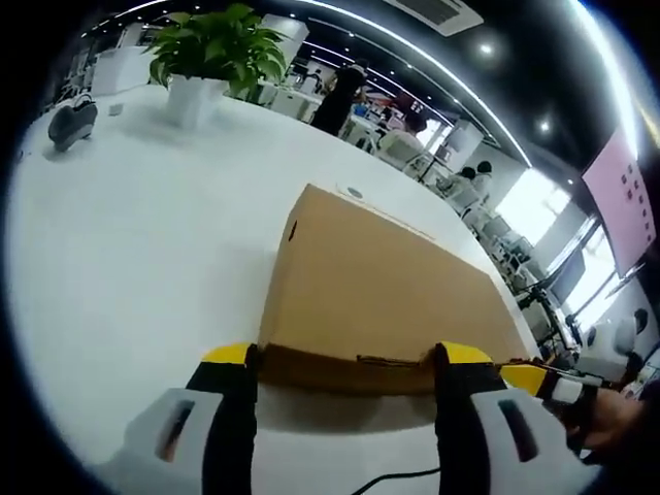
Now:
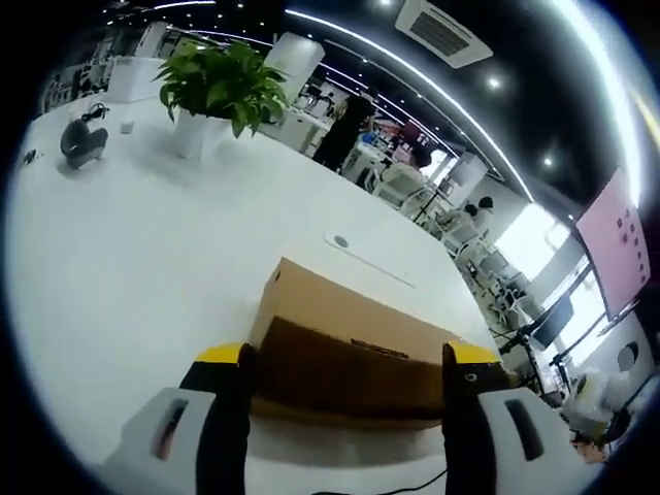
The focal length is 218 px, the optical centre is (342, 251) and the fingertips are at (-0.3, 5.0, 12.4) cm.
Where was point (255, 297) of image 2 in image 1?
[273, 246]
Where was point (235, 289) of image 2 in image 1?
[248, 243]
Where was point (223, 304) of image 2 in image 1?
[236, 261]
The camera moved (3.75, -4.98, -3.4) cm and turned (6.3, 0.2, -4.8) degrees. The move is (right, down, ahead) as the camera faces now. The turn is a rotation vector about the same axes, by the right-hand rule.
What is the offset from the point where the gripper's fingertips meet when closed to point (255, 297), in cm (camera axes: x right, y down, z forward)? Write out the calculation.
In image 1: (273, 246)
Lens distortion: too large to triangulate
Depth by eye ≈ 28.2 cm
Right of the camera ≈ -12.2 cm
Down from the camera ≈ 6.4 cm
Offset = (right, down, depth) - fingertips = (-12.2, 6.4, 28.2) - (-0.3, 5.0, 12.4) = (-11.9, 1.4, 15.8) cm
Would the fingertips close on that exact spot? no
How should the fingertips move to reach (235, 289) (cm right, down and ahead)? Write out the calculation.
In image 1: (248, 243)
Lens distortion: too large to triangulate
Depth by eye ≈ 27.2 cm
Right of the camera ≈ -14.7 cm
Down from the camera ≈ 5.2 cm
Offset = (right, down, depth) - fingertips = (-14.7, 5.2, 27.2) - (-0.3, 5.0, 12.4) = (-14.4, 0.2, 14.8) cm
Would the fingertips close on that exact spot? no
